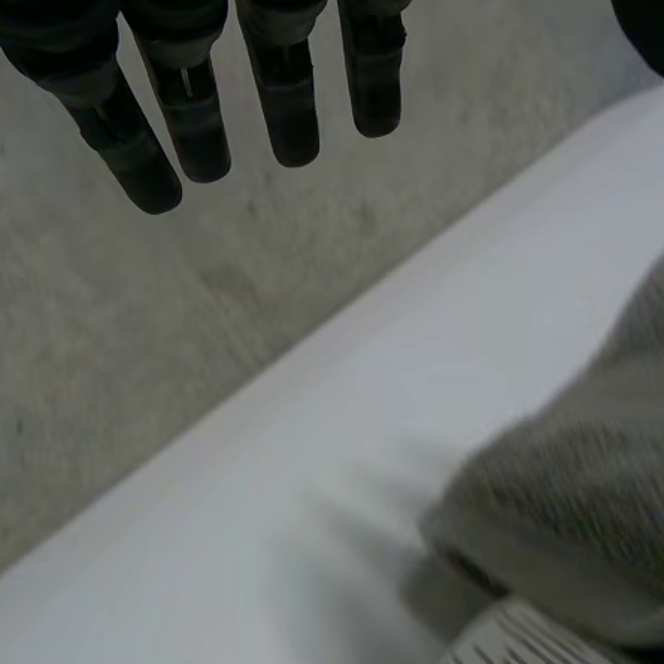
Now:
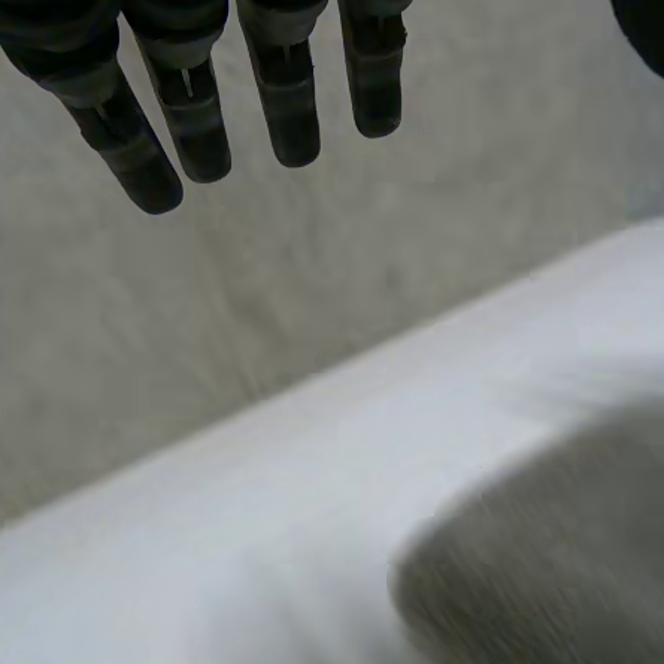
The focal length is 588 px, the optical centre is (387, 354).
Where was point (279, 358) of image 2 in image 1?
[267, 326]
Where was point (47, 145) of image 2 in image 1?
out of view
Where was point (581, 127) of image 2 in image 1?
[527, 23]
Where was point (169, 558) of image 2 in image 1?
[192, 541]
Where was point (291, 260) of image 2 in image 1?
[256, 220]
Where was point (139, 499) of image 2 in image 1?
[151, 495]
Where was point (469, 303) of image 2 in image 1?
[451, 230]
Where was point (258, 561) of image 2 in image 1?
[289, 517]
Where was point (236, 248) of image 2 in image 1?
[194, 218]
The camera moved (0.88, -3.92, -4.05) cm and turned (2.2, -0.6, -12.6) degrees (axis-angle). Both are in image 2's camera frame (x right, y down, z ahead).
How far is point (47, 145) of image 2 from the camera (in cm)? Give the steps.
Same point in image 1: out of view, so can't triangulate
Depth by eye ≈ 56.2 cm
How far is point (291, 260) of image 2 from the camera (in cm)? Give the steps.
Same point in image 1: (256, 220)
Lens distortion: small
Without the rotation = (256, 220) rotated by (-2.2, 0.6, 12.6) degrees = (293, 219)
Parallax in y = 219 − 260 = -41 px
Pixels from centre = 219 − 354 = -135 px
Depth = (focal length × move down − pixels from centre × move ahead) ÷ parallax = (588 × (-3.92) − (-135) × (-4.05)) ÷ (-41) = (-2304.96 − 546.75) ÷ (-41) = -2851.71 ÷ (-41) = 69.6 cm
